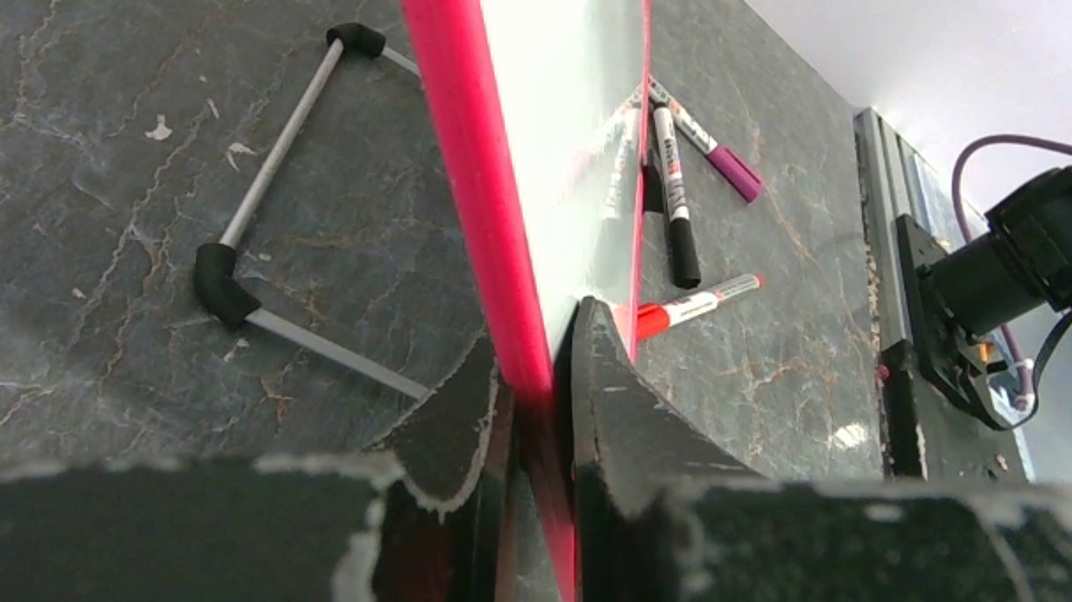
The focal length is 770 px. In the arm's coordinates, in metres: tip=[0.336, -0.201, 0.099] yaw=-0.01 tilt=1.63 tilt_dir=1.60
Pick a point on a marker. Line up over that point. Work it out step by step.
Marker: at (661, 316)
Where the gripper would land: (546, 316)
Gap right in the image: about 0.124 m
Gap up in the image: about 0.110 m
Image right, in the arm's axes = (cos(yaw), sin(yaw)) = (cos(-0.01), sin(-0.01)) = (1.000, -0.010)
Image up, in the arm's axes = (-sin(yaw), cos(yaw)) = (0.010, 1.000)
Move = gap right * image right + gap up * image up = 0.124 * (1.000, -0.010) + 0.110 * (0.010, 1.000) = (0.125, 0.109) m
Goal = tip + move = (0.336, -0.201) + (0.125, 0.109) = (0.461, -0.092) m
Distance to move = sqrt(0.125^2 + 0.109^2) = 0.166 m
Lined up to begin with (within 0.02 m)? 0.166 >= 0.02, so no
